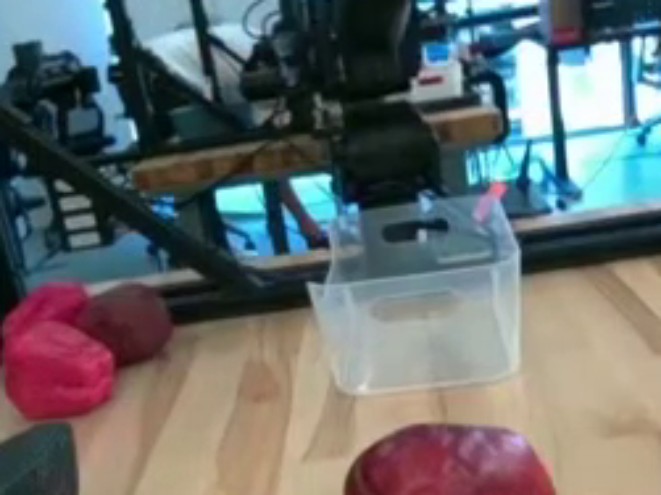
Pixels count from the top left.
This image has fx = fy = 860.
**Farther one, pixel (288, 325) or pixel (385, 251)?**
Pixel (288, 325)

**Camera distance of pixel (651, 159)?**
3845 millimeters

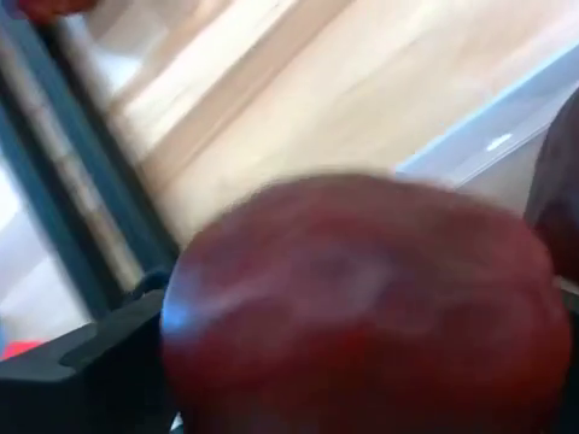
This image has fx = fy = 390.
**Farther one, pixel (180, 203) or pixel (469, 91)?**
Pixel (180, 203)

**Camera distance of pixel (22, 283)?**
309 millimeters

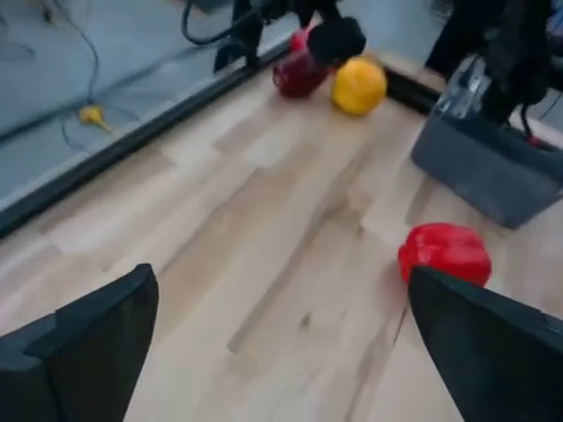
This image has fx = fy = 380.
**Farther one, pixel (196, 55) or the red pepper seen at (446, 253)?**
Pixel (196, 55)

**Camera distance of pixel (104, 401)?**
73 millimeters

